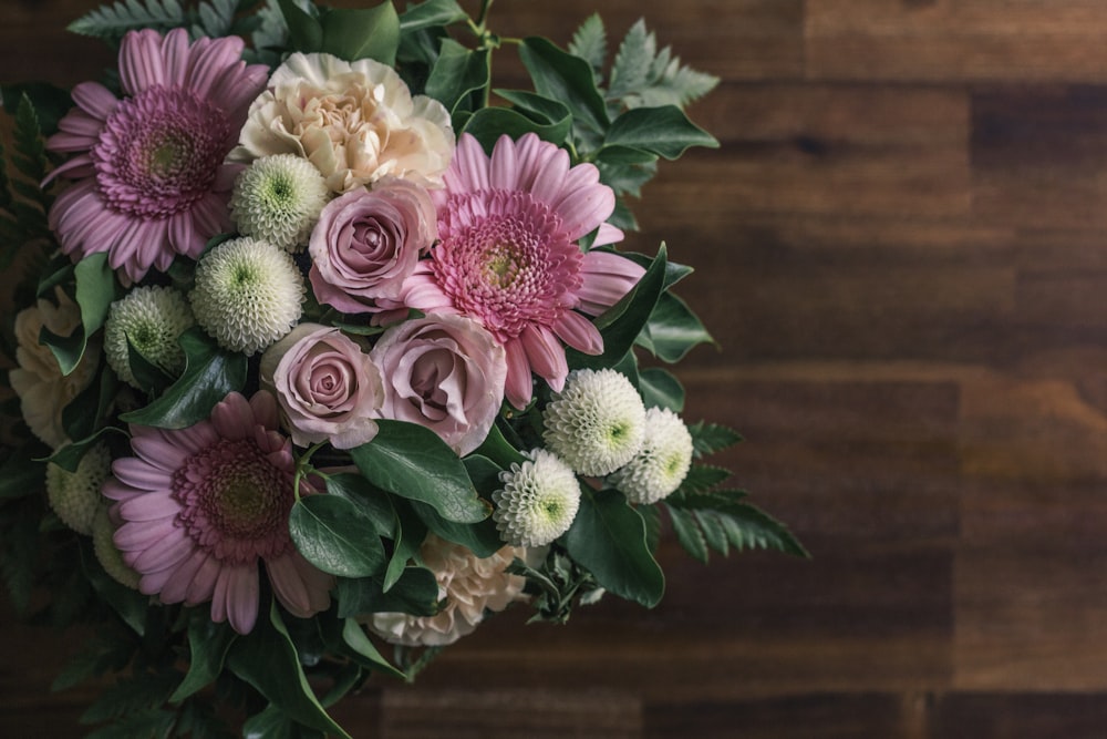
**Give the depth of the gerbera flower center @ <507, 262> relative to the camera. In centimeters, please. Round it.**
54 centimeters

**What distance separates the green leaf @ <420, 470> from the camera? In centimeters, please. Round it.**
52 centimeters

**Looking at this photo, what's the depth of the light pink gerbera daisy @ <524, 256>? In centimeters, please. Round it.**
54 centimeters

**Taking 100 centimeters as the threshold, is the pink rose @ <443, 377> beyond it from the camera? (Y/N)**
N

